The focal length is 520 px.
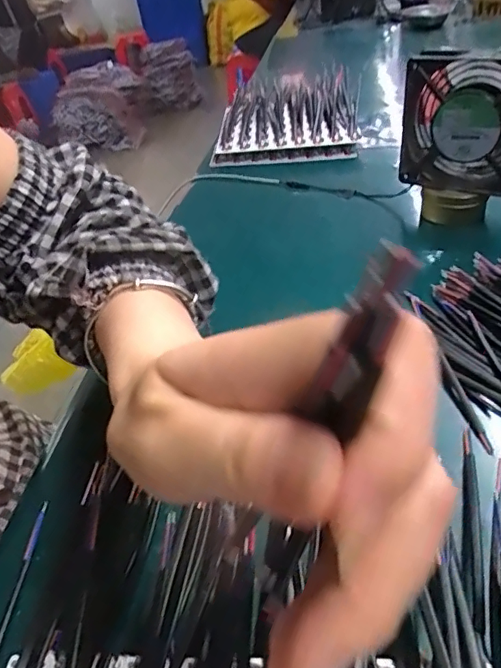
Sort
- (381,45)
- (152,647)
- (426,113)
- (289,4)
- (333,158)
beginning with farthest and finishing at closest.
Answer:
1. (289,4)
2. (381,45)
3. (333,158)
4. (426,113)
5. (152,647)

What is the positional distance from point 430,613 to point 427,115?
49.3cm

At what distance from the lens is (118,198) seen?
321mm

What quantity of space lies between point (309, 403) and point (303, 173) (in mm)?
617

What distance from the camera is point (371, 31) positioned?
1436 millimetres

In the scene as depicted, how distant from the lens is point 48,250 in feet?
0.931

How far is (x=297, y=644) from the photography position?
12.0cm

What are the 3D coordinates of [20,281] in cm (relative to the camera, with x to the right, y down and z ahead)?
(-13.0, -3.0, 29.4)

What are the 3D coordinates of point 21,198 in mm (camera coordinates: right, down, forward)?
(-124, -73, 281)

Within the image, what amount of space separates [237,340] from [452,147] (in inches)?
17.59

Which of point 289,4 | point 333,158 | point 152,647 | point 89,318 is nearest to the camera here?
point 152,647

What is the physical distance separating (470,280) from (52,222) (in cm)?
31.0

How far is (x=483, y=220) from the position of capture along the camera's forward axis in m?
0.515

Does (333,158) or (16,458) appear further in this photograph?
(333,158)

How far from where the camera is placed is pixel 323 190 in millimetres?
627

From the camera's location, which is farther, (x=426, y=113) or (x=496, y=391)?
(x=426, y=113)

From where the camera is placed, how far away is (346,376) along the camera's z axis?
0.097 m

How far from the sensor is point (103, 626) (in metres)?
0.239

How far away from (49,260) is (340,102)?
26.36 inches

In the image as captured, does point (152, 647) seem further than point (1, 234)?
No

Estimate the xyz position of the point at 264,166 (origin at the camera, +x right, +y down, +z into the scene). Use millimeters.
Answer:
(20, -232, 713)

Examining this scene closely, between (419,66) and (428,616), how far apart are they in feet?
1.493

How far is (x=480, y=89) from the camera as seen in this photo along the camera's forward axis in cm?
45.9
